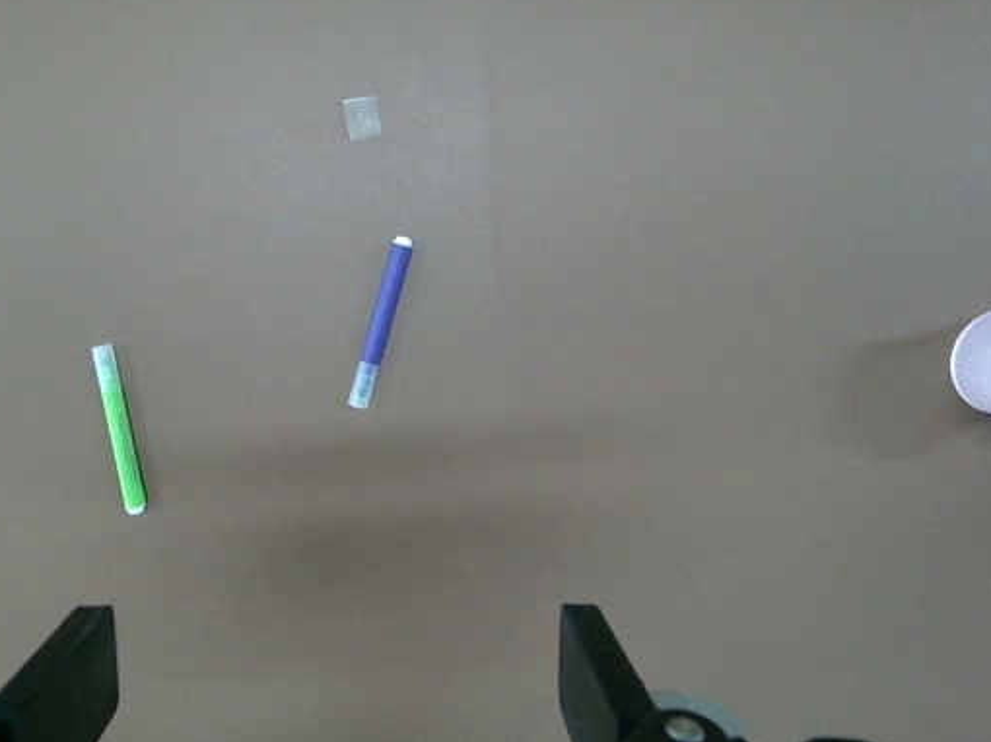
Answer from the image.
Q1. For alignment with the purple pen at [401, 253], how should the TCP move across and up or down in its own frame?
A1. right 2.0 centimetres; up 9.0 centimetres

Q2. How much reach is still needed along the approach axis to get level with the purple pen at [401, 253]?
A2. 40.1 centimetres

